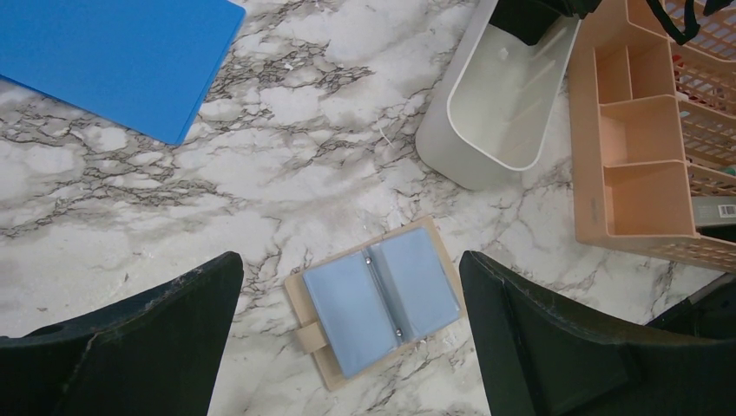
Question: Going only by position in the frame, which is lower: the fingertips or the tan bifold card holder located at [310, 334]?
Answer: The tan bifold card holder located at [310, 334]

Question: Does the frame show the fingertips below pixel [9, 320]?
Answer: No

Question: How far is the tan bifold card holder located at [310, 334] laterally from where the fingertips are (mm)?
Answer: Left by 43 mm

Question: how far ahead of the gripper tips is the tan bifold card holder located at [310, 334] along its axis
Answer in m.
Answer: 0.04 m

